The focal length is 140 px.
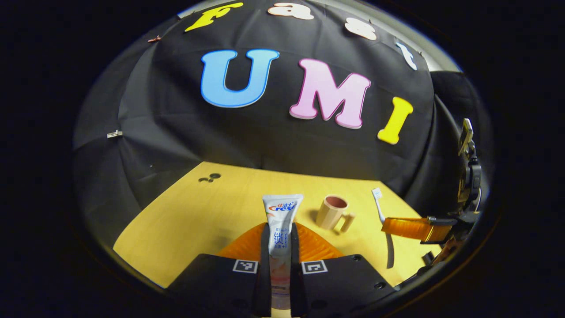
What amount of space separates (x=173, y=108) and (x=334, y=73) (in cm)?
75.1

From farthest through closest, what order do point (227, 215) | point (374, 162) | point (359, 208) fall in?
point (374, 162)
point (359, 208)
point (227, 215)

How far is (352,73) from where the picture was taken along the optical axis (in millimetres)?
461

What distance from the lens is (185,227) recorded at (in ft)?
0.978

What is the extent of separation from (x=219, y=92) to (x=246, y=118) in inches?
6.87

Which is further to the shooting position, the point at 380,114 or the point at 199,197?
the point at 380,114

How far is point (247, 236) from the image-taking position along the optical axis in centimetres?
10.3

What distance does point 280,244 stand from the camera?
0.104 metres

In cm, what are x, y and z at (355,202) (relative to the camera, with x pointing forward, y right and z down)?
(56.8, 34.0, 20.7)

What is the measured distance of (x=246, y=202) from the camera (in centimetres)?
48.0

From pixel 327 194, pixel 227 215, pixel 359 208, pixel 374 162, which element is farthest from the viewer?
pixel 374 162

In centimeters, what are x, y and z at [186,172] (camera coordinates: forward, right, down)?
(67.5, -55.1, 6.5)

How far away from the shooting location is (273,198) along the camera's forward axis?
0.488 ft

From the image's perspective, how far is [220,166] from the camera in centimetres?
73.3

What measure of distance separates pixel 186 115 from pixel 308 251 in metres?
0.706

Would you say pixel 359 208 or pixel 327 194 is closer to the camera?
pixel 359 208

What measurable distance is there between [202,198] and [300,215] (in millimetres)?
364

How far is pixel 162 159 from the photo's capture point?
1.817ft

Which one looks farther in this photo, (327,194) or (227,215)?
(327,194)

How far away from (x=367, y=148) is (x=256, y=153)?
1.912ft

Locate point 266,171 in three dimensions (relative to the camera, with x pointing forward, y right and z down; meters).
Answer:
(0.767, -0.086, 0.053)

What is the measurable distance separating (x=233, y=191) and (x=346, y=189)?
54.8 centimetres

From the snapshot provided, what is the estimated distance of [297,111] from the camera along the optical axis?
553mm
